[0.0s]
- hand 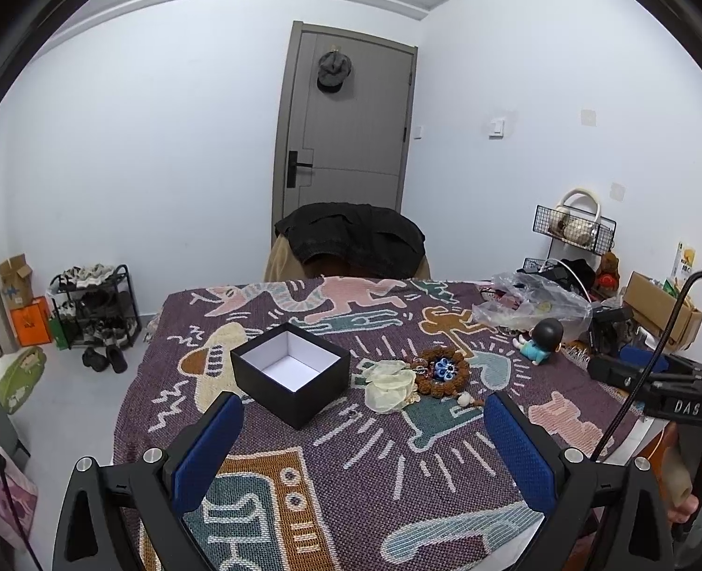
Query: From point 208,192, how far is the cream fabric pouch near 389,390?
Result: 1694 millimeters
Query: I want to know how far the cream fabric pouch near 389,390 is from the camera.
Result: 349 millimeters
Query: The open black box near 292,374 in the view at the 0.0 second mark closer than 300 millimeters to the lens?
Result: nope
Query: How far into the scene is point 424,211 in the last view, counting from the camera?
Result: 1750 millimeters
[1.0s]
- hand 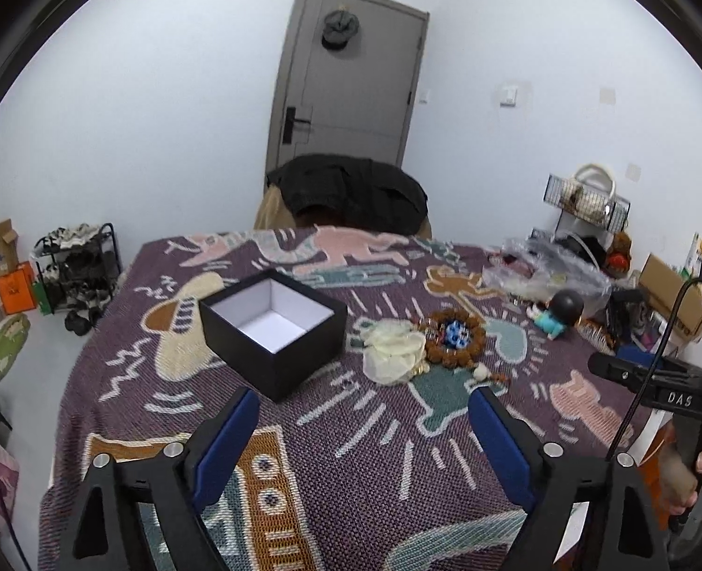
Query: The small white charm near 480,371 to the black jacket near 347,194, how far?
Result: 645 millimeters
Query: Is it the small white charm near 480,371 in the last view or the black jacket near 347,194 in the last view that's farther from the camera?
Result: the black jacket
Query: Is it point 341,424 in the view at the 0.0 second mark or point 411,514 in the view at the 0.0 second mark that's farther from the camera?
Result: point 341,424 in the view at the 0.0 second mark
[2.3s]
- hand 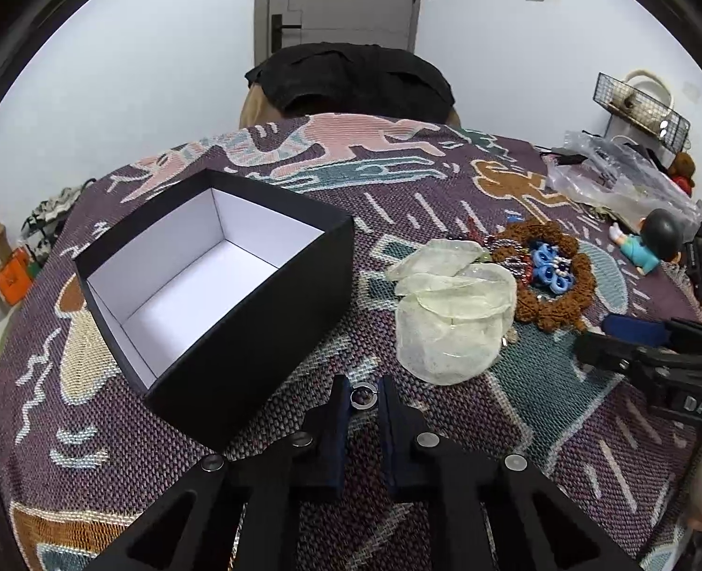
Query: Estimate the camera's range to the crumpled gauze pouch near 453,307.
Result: 138 millimeters
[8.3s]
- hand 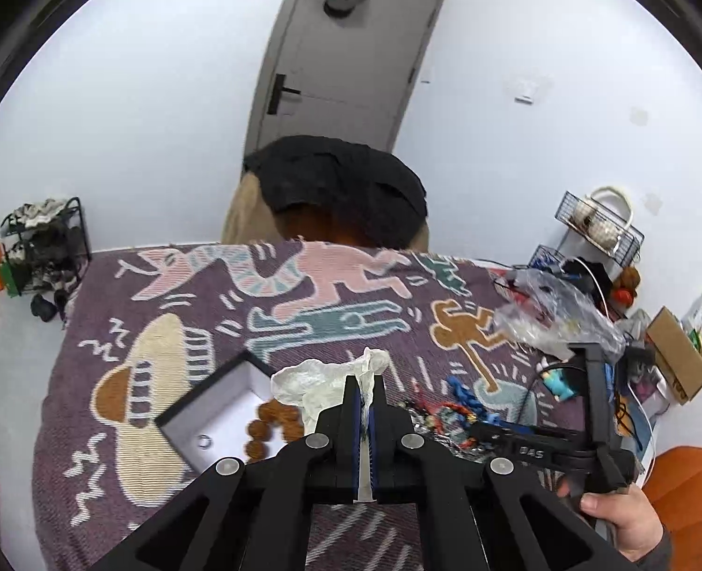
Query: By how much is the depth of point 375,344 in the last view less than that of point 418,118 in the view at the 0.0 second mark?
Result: 1335 millimeters
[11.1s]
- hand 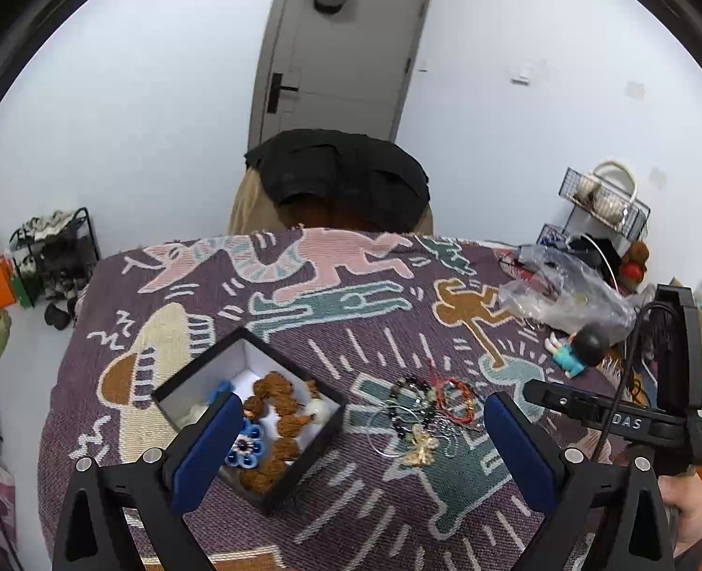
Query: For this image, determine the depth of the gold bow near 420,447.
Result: 226 millimeters
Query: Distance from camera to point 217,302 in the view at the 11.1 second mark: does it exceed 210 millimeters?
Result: yep
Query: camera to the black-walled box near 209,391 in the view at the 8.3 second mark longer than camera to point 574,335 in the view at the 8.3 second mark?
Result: nope
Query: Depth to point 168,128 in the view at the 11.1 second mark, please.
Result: 1144 millimeters
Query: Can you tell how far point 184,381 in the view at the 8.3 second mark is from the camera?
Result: 245 millimeters
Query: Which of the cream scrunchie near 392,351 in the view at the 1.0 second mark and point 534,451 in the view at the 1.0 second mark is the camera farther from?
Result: the cream scrunchie near 392,351 in the view at the 1.0 second mark
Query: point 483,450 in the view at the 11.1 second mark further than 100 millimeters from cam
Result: yep
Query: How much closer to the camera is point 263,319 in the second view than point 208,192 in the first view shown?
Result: 1224 millimeters
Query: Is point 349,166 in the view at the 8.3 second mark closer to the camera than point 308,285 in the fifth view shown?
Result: nope
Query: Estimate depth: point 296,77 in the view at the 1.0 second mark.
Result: 1355 millimeters
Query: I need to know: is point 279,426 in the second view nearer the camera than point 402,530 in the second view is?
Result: nope
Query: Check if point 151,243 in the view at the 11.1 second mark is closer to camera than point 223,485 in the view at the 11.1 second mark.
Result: nope
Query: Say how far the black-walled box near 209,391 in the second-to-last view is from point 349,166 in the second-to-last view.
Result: 625 millimeters
